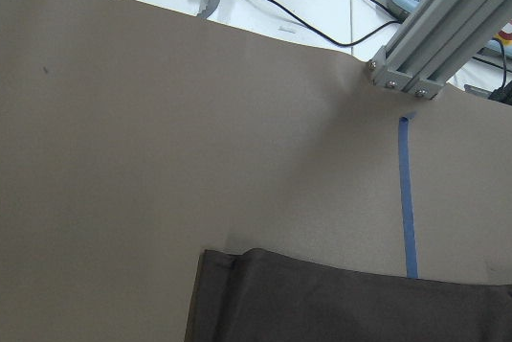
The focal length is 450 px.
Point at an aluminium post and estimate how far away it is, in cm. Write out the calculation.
Position in the image: (445, 29)
Edges: (422, 1), (474, 54)
Span in pixels = √((474 - 422)² + (54 - 1)²) = 74 px
True span ≈ 6.6 cm
Depth = focal length · true span / span in pixels = 450 · 6.6 / 74 = 40.1 cm
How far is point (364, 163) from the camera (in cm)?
39.5
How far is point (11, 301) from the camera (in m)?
0.284
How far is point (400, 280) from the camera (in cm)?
35.5
